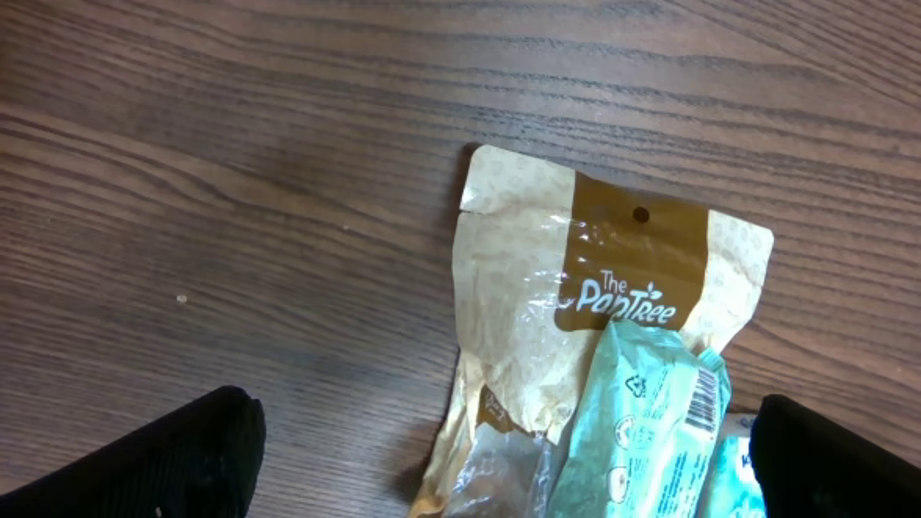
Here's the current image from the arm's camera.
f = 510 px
What's the left-right separation from the fingertips to the teal packet seen at column 655, row 398?
Right 6.1 cm.
From the tips of the fingers, how far forward along the approach axis is the teal packet seen at column 655, row 398?
8.2 cm.
What's the approach-axis offset to the cream-and-brown snack bag seen at column 583, row 252 from the fingertips?
10.7 cm.
Sideways adjustment for the cream-and-brown snack bag seen at column 583, row 252?
Right 3.2 cm.
